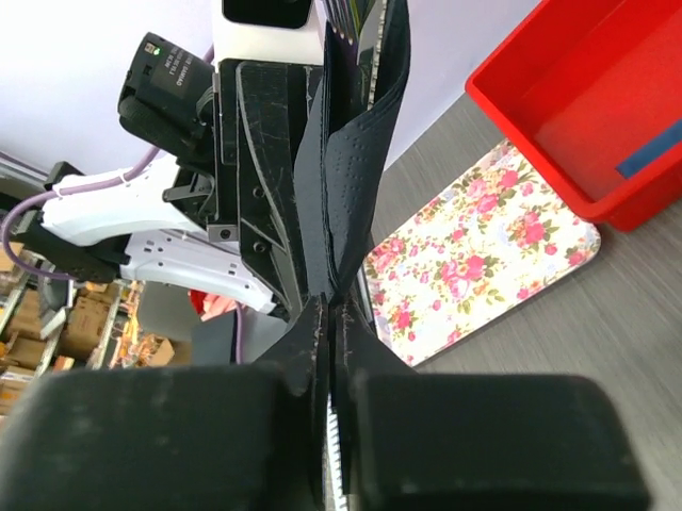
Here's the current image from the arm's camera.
Relative to the camera, is the spot at (69, 347) nearer than the spot at (405, 126)? Reply YES or NO. -> NO.
How far away does the spot at (307, 289) sit from the point where this was shot? -> The spot at (307, 289) sits about 167 millimeters away.
What is the depth separation between the spot at (482, 98) and the spot at (217, 301), the farther of the two? -> Approximately 509 millimeters.
What's the depth to the spot at (81, 25)? -> It's roughly 566 millimeters from the lens.
From the camera, how far is the spot at (413, 211)? -> Its depth is about 649 millimeters.
Estimate how far the spot at (482, 98) lies from the spot at (307, 289) in the physical scene. -> Just about 438 millimeters.
